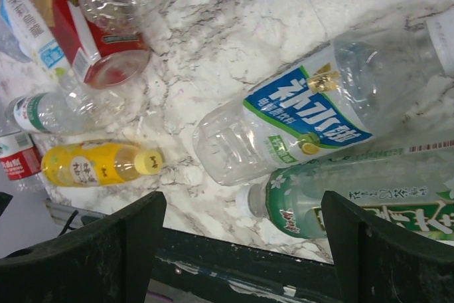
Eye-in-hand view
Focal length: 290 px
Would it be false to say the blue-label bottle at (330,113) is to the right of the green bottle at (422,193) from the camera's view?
Yes.

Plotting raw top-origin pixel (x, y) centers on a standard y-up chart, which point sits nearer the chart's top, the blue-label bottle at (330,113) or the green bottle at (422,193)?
The green bottle.

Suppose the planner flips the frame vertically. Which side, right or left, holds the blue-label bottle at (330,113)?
Right.

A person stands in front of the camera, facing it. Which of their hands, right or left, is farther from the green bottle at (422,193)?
Right.

